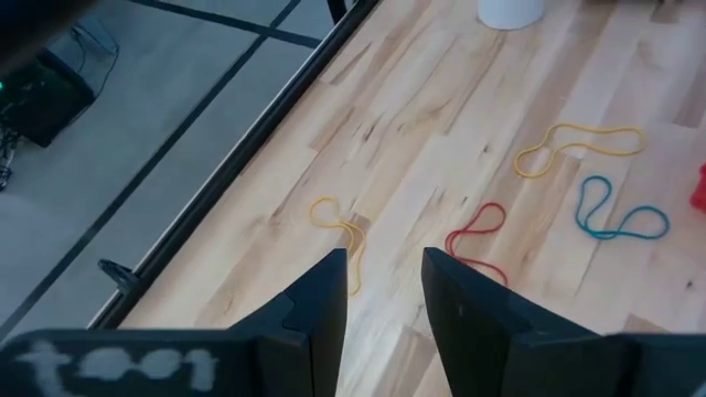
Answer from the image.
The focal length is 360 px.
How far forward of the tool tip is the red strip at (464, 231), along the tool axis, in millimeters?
271
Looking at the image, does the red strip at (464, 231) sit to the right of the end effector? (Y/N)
Y
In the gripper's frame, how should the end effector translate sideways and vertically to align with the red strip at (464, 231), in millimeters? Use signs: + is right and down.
112, 112
